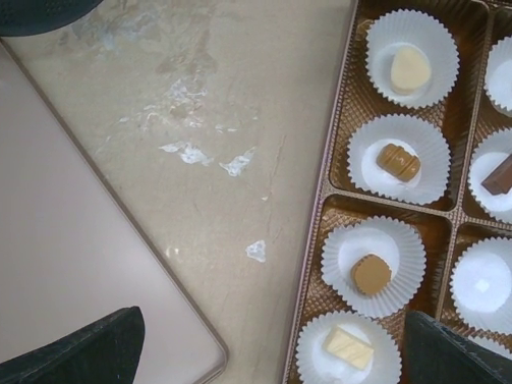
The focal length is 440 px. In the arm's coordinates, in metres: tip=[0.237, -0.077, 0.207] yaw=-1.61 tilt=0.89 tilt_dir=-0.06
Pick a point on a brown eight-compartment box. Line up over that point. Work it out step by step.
Brown eight-compartment box: at (451, 223)
Spot straight below the gripper: (274, 289)
Gap right in the picture ≈ 0.122 m
Gap up in the picture ≈ 0.049 m
Picture right, in the arm's axes = (cos(yaw), sin(yaw)) = (cos(-1.61), sin(-1.61)) = (-0.039, -0.999)
Picture up, in the arm's axes = (-sin(yaw), cos(yaw)) = (0.999, -0.039)
Move = gap right × picture right + gap up × picture up = 0.122 × (-0.039, -0.999) + 0.049 × (0.999, -0.039) = (0.044, -0.124) m
New position = tip + move = (0.237, -0.077) + (0.044, -0.124) = (0.281, -0.201) m
Length of the move = √(0.044² + (-0.124)²) = 0.132 m
Lined up before the move (within 0.02 m)? 0.132 ≥ 0.02, so no
